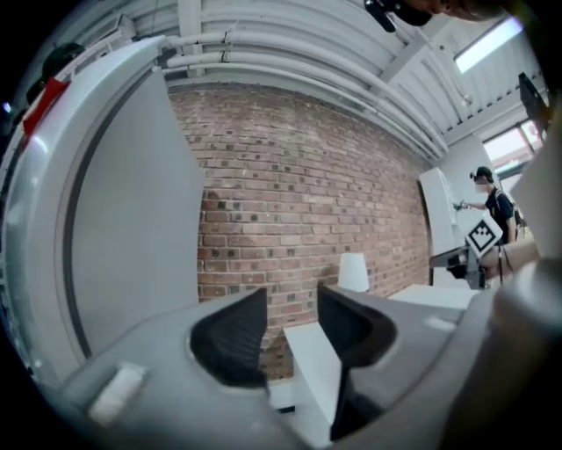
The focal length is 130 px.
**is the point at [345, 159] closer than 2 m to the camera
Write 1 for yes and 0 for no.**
1

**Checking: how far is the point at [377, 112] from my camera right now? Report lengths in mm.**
982 mm.

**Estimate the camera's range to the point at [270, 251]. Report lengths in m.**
0.621 m.

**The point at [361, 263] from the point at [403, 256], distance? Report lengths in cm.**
72.4 cm.

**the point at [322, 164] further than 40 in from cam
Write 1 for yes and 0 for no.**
0

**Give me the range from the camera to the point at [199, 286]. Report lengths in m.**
0.503 m.

